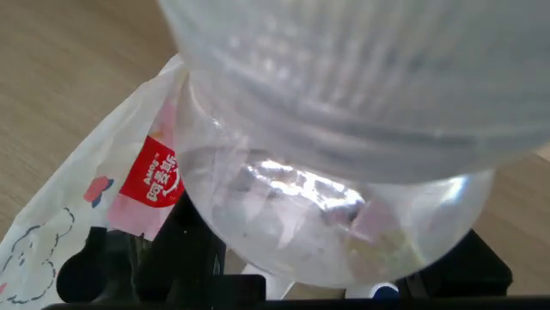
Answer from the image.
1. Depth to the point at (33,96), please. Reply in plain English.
The distance between the lens and the point at (33,96) is 32.0 cm.
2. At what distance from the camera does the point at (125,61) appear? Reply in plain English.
The camera sees the point at (125,61) at a depth of 34.7 cm.
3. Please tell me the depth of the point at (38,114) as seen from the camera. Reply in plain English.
From the lens, the point at (38,114) is about 31.4 cm away.
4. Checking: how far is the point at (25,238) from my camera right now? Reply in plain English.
Along the camera's viewing axis, the point at (25,238) is 20.6 cm out.
